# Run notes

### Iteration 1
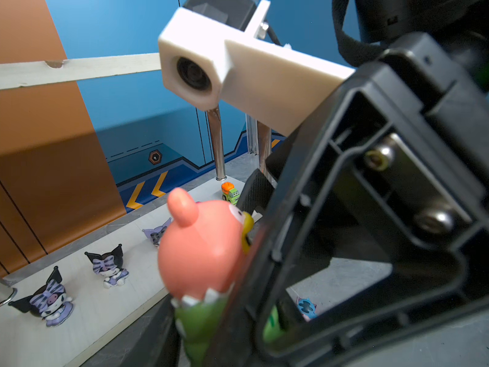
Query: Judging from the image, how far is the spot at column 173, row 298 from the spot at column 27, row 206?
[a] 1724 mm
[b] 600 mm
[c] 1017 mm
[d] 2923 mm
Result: [b]
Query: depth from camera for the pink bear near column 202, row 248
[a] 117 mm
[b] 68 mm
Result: [b]
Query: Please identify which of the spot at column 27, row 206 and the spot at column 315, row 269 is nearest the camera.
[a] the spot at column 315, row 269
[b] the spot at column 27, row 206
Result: [a]

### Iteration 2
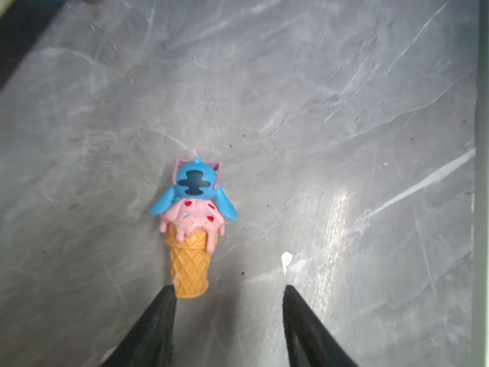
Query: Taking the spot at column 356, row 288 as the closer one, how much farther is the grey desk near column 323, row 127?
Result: 28 mm
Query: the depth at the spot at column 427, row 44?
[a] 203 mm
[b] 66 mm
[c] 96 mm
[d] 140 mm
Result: [a]
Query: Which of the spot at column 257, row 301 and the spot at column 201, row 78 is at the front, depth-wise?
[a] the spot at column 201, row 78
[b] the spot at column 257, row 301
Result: [b]
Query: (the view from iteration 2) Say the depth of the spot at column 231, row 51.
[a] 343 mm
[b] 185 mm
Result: [b]
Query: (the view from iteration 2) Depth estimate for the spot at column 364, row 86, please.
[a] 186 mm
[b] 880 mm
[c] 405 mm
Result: [a]
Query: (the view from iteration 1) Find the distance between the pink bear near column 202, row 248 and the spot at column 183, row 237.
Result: 7 mm
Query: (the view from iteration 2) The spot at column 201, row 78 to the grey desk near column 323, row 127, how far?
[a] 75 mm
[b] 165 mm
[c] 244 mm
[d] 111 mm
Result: [d]
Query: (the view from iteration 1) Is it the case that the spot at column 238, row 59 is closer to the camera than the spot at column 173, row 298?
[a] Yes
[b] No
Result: [b]
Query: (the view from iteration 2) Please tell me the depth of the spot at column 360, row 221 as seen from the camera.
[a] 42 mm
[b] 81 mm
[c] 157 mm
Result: [c]
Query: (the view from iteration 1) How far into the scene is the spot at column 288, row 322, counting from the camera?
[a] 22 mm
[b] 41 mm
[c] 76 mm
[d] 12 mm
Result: [c]
